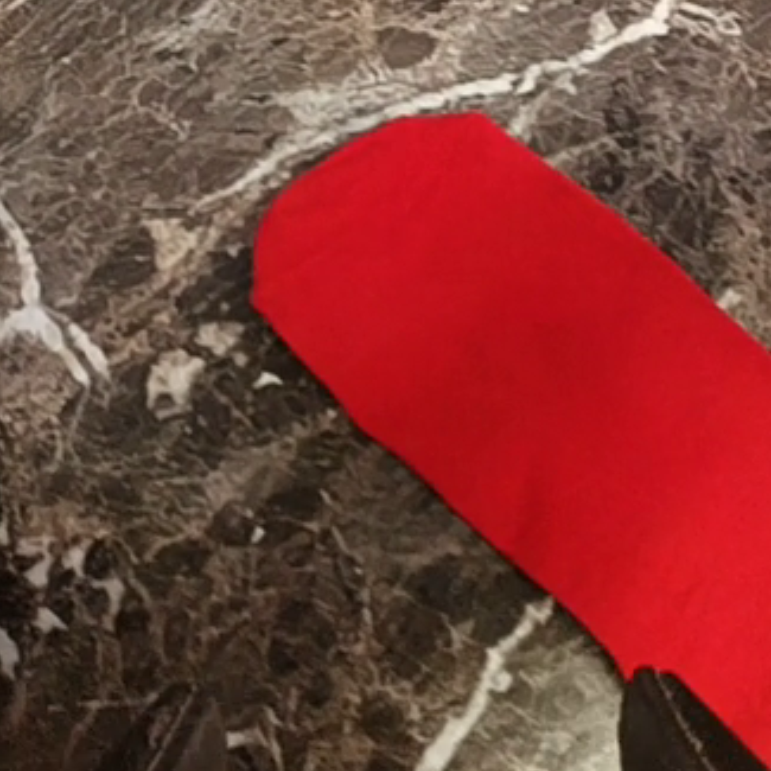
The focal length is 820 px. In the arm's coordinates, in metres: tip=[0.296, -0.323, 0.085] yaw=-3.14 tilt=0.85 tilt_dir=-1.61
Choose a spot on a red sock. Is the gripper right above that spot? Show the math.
Red sock: pixel (496, 326)
Going straight down, the gripper lands at: (403, 685)
Gap right in the image ~ 0.022 m
Gap up in the image ~ 0.080 m
Image right, in the arm's axes = (cos(yaw), sin(yaw)) = (cos(-3.14), sin(-3.14)) = (-1.000, -0.002)
Image up, in the arm's axes = (-sin(yaw), cos(yaw)) = (0.002, -1.000)
Move = gap right * image right + gap up * image up = 0.022 * (-1.000, -0.002) + 0.080 * (0.002, -1.000) = (-0.022, -0.080) m
Goal = tip + move = (0.296, -0.323) + (-0.022, -0.080) = (0.274, -0.403) m
Length of the move = sqrt((-0.022)**2 + (-0.080)**2) = 0.083 m
Lined up (within 0.02 m)? 0.083 >= 0.02, so no
